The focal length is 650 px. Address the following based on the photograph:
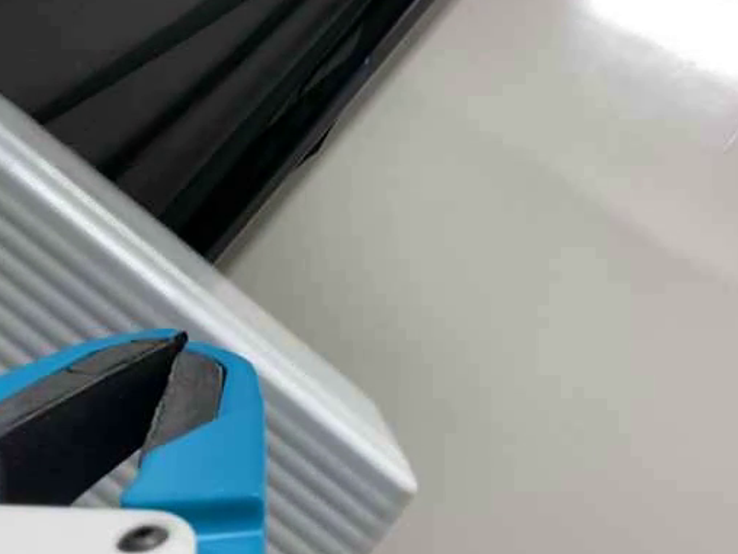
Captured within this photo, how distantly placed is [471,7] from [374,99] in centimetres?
21.2

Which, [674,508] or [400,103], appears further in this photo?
[400,103]

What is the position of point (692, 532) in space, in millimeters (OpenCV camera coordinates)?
(369, 292, 738)

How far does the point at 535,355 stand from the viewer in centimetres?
84.7

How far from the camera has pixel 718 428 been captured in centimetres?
76.8

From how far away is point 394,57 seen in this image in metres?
1.05

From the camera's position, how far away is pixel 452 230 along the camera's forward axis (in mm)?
933

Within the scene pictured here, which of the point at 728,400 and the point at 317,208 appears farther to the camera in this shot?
the point at 317,208

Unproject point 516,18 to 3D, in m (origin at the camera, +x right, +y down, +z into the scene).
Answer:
(0.227, -0.397, 1.027)

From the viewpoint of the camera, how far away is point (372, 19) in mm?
1047

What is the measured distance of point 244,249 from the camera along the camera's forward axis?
100.2 cm

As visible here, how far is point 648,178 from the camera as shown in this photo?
2.921ft

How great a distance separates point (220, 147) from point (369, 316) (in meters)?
0.35

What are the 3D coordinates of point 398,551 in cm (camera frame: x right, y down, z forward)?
(3.7, 34.3, 80.6)

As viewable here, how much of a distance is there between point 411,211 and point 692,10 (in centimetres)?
49.4

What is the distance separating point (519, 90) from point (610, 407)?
0.48 m

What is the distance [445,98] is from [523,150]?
5.98 inches

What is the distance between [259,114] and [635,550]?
2.577 feet

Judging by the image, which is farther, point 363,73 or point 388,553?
point 363,73

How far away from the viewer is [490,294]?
2.915ft

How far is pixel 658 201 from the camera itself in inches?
34.50
